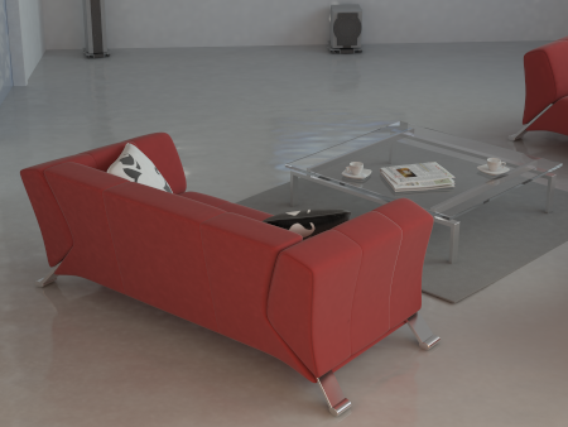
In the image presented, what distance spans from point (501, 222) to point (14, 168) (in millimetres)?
3167

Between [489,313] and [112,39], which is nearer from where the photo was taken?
[489,313]

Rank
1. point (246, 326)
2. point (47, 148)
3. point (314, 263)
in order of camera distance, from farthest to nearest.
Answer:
point (47, 148), point (246, 326), point (314, 263)

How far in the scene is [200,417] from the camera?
467 cm

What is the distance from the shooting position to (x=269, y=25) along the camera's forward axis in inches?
403

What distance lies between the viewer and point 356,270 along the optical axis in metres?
4.68

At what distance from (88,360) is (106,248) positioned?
0.54 meters

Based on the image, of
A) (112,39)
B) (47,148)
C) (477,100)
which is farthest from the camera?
(112,39)

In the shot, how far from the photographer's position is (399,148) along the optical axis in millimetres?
6872

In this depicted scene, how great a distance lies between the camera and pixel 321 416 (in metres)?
4.70

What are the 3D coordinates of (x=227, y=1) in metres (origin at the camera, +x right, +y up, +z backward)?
(-0.51, 1.92, -10.14)

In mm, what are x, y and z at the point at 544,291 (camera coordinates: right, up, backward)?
(1302, -390, -5780)

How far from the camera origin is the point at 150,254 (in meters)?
5.03

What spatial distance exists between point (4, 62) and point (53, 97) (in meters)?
0.49

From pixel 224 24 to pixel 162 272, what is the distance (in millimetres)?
5552

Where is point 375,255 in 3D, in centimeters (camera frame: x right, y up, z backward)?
(38, -18, -475)

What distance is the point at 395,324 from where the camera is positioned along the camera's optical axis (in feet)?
16.8

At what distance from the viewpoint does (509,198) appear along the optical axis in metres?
6.88

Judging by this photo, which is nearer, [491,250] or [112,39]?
[491,250]

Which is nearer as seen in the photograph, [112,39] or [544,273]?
[544,273]

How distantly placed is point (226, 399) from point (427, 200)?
1.87 metres

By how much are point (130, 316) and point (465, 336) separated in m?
1.60

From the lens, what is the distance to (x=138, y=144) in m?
5.78
